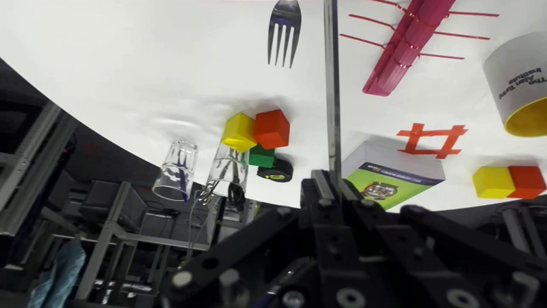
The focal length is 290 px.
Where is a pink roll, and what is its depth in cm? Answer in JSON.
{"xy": [406, 46], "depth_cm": 35.7}
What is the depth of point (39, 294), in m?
1.250
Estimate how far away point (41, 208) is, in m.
2.263
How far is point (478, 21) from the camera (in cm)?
34.4
